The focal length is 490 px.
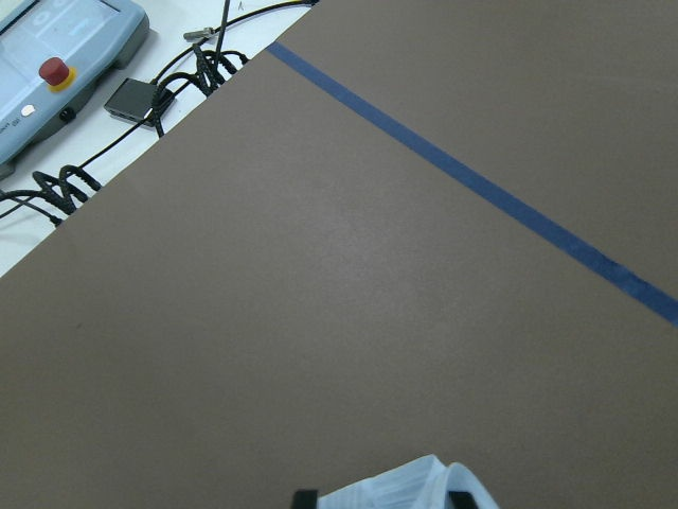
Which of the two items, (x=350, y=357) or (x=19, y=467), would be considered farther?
(x=19, y=467)

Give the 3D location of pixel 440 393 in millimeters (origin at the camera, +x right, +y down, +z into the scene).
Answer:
(44, 63, 218)

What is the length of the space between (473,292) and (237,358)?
124mm

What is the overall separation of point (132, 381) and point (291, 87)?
21.1cm

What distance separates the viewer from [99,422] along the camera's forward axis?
258mm

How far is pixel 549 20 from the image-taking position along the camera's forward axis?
0.30 meters

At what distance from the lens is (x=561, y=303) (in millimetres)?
222

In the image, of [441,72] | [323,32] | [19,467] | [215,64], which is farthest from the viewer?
[215,64]

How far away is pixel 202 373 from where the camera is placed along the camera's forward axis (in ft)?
0.83

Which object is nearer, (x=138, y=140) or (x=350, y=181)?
(x=350, y=181)

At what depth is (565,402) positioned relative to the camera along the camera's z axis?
0.20 meters

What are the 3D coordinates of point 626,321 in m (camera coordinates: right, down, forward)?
(0.124, 0.030, 0.212)

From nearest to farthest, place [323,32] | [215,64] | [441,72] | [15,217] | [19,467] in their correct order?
1. [19,467]
2. [441,72]
3. [323,32]
4. [215,64]
5. [15,217]

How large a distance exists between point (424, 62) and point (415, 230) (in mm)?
123

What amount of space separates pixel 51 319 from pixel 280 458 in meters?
0.17

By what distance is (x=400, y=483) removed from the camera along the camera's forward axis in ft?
0.66

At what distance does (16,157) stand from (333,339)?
0.49 meters

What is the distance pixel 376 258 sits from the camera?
0.26m

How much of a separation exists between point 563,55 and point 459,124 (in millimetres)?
74

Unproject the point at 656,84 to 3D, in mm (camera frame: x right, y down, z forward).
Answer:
(169, -90, 261)

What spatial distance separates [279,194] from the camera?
0.970 feet

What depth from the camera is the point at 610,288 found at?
0.22 m

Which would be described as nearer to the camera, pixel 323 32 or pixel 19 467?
pixel 19 467
